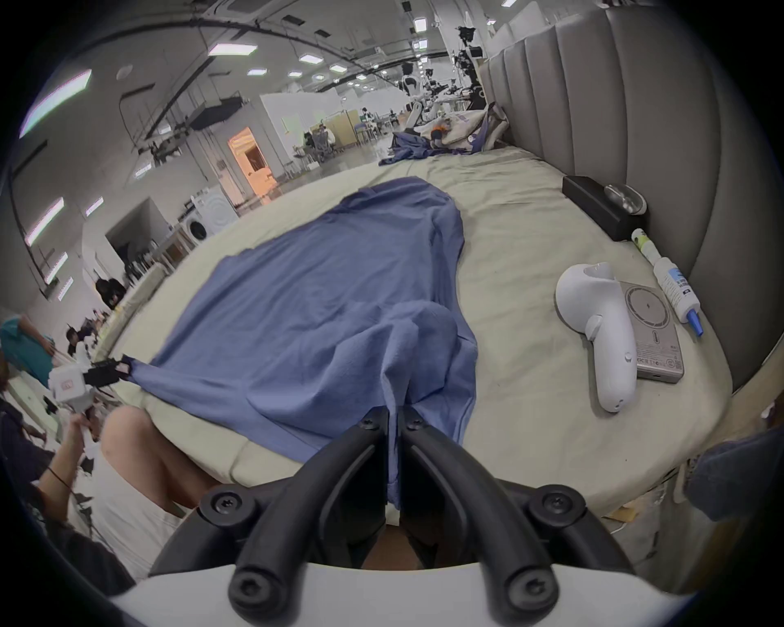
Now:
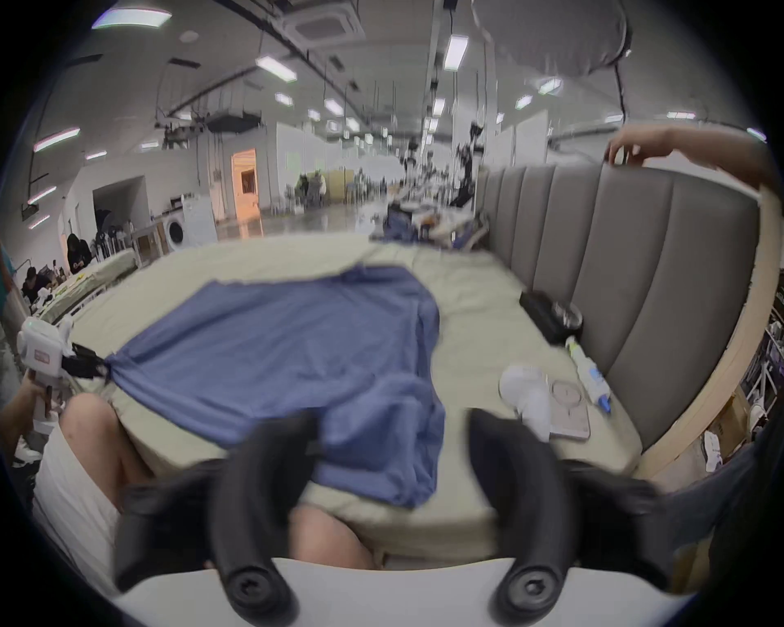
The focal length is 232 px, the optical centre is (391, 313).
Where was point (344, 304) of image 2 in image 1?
[348, 235]
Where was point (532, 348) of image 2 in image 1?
[591, 245]
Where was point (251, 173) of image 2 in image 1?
[255, 149]
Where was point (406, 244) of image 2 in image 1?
[419, 159]
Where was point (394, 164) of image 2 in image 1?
[397, 93]
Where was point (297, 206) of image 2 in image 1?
[311, 163]
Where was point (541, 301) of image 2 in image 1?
[589, 185]
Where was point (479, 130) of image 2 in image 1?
[470, 32]
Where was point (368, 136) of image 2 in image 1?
[359, 76]
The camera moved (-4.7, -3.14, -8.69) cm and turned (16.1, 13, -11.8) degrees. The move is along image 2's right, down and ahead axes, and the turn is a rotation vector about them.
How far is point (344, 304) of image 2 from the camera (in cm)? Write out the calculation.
Same point in image 1: (348, 235)
Lens distortion: small
Without the rotation = (348, 235) rotated by (-16.1, -13, 11.8) degrees = (305, 288)
Disparity in x = 305 - 344 = -39 px
Pixels from centre = 305 - 391 = -86 px
Depth = (focal length × move right - pixels from centre × move ahead) / disparity = (232 × (-4.7) - (-86) × (-8.69)) / (-39) = (-1090.4 - 747.34) / (-39) = -1837.74 / (-39) = 47.1 cm
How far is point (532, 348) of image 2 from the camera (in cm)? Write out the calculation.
Same point in image 1: (591, 245)
Lens distortion: too large to triangulate
Estimated depth ≈ 35.3 cm
